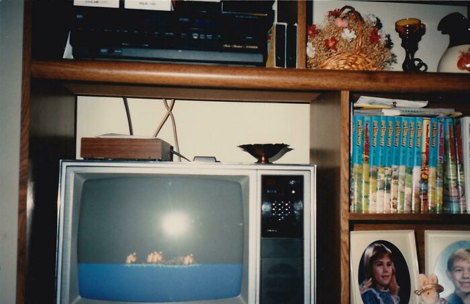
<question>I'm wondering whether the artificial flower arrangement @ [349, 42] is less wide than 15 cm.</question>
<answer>No</answer>
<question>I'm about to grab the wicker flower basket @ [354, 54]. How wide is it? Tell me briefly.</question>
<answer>The wicker flower basket @ [354, 54]: about 18.8 cm.</answer>
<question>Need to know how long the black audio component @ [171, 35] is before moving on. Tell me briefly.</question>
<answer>I make the black audio component @ [171, 35] about 44.0 cm.</answer>
